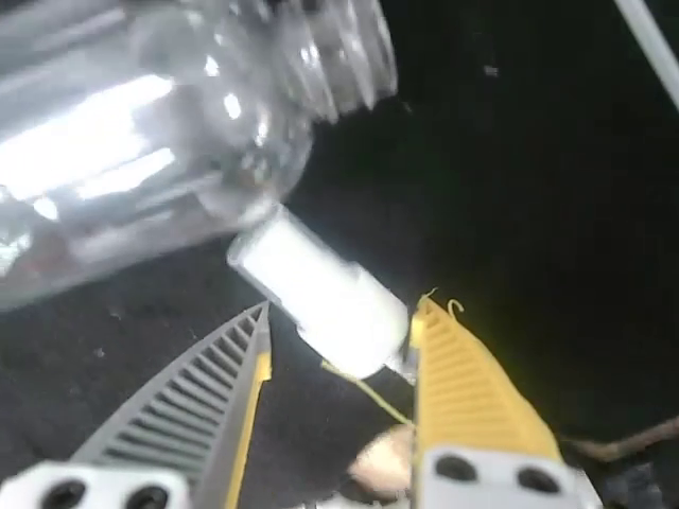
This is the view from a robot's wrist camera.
The point at (460, 227) closer than the point at (510, 436)?
Answer: No
quick q: the point at (135, 340) under 7.4 centimetres from the cam?
Answer: No
which is nearer, the point at (509, 255) or the point at (185, 473)
Answer: point at (185, 473)
Measure the point at (135, 340) to the point at (392, 151), straight line. (in centimetres) Just the number.
Answer: 9.0
